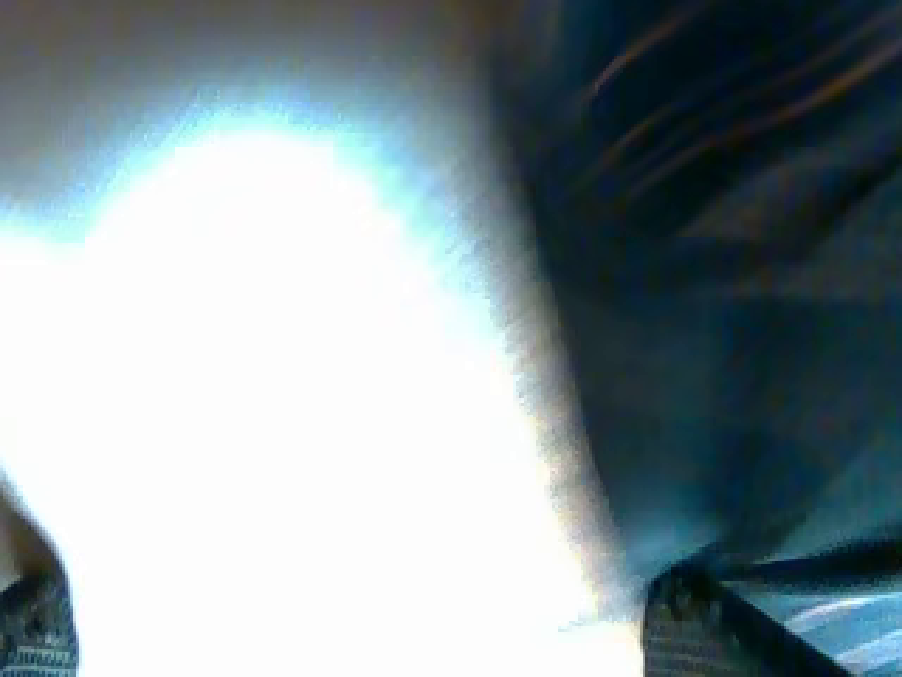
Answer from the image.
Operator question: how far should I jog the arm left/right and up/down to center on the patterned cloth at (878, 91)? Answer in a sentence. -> Adjust 4.1 centimetres to the right and 5.5 centimetres up.
